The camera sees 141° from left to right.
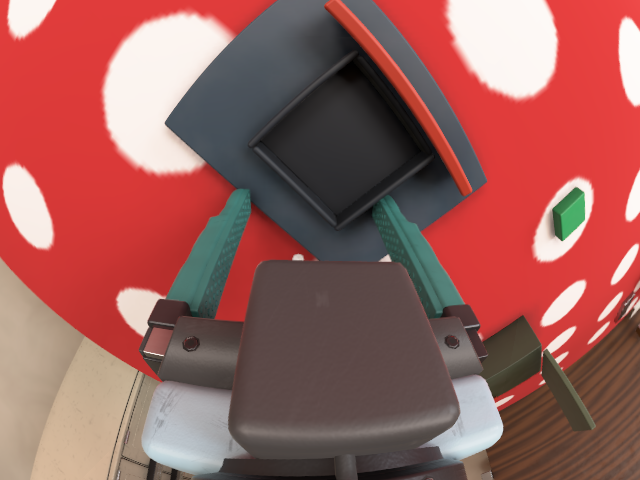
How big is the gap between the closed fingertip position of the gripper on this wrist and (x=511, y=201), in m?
0.176

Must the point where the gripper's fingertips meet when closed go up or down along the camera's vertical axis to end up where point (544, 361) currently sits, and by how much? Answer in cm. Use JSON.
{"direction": "down", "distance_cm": 20.1}

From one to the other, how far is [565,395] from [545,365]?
0.063m

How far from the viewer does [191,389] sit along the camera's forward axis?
0.147 ft

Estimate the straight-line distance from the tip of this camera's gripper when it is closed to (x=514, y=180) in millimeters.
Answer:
172

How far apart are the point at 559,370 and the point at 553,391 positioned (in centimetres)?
13.9

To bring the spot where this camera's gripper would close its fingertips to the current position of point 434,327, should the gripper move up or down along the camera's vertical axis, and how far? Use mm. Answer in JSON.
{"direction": "down", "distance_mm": 49}

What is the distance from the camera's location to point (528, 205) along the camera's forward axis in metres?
0.187

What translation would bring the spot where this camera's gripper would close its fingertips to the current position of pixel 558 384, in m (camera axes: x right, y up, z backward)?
(0.341, -0.229, -0.046)

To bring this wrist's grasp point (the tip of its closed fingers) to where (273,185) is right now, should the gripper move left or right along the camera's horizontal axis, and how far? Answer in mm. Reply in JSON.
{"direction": "left", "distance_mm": 25}

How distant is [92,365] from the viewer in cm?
42.3

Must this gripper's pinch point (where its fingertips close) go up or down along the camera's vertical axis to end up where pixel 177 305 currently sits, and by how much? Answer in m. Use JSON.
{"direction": "down", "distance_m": 0.046}

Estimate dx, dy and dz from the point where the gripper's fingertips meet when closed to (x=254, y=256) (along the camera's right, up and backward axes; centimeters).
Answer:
(-4.8, -3.8, -3.8)

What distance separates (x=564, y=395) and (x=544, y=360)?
0.222 ft

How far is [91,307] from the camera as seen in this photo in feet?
0.797

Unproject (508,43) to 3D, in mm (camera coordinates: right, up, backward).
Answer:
(134, 139, -111)

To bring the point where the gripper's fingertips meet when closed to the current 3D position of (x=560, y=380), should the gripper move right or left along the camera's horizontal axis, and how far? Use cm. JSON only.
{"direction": "right", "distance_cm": 31.9}

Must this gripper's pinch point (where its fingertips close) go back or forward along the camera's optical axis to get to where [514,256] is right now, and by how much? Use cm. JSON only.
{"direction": "forward", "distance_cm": 5.6}

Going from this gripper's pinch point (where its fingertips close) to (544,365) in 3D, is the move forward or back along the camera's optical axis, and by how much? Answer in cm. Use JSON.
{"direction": "forward", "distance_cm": 8.9}

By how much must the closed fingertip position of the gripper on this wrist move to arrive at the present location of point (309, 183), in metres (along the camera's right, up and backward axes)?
(-0.002, 0.010, 0.009)
